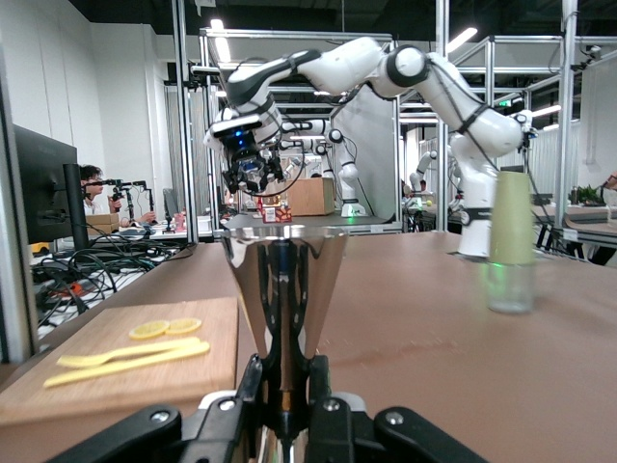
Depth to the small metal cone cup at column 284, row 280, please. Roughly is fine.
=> 12 cm
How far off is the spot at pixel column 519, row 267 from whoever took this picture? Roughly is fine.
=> 60 cm
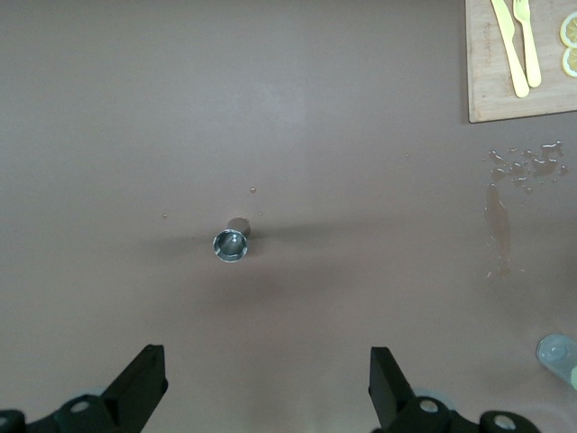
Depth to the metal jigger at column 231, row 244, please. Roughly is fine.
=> 52 cm
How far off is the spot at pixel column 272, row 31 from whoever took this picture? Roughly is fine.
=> 55 cm
